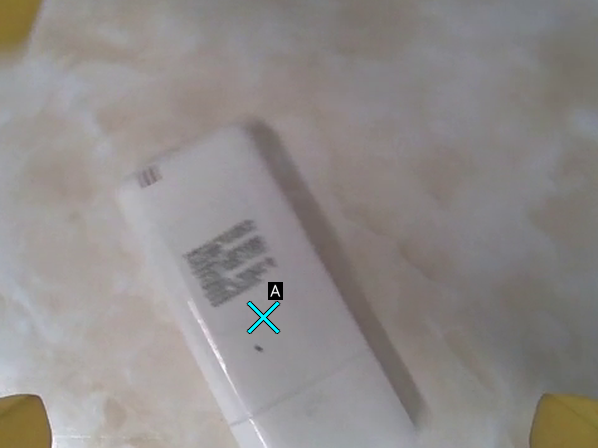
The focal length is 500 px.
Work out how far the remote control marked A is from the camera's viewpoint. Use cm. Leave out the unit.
16.3
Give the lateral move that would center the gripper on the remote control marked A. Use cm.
left by 0.8
